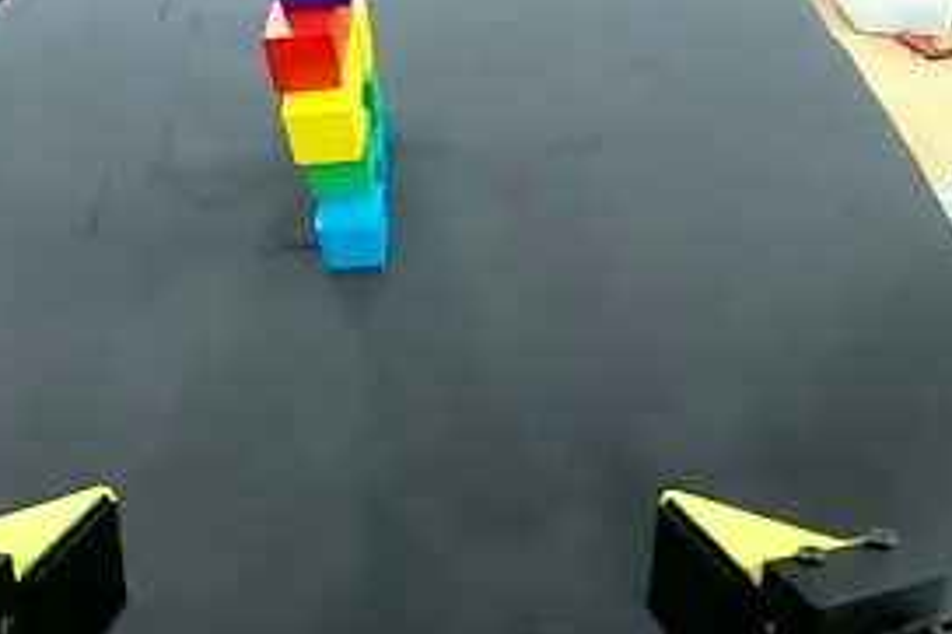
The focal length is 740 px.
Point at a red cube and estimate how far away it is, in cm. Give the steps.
Location: (306, 40)
Edges: (262, 43), (345, 55)
Span in the image = √((345 - 262)² + (55 - 43)²) = 84 px
Actual span ≈ 3.5 cm
Distance = focal length × actual span / span in the image = 740 × 3.5 / 84 = 30.8 cm
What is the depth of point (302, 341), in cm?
34.4
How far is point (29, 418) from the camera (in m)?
0.327
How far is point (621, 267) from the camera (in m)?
0.351
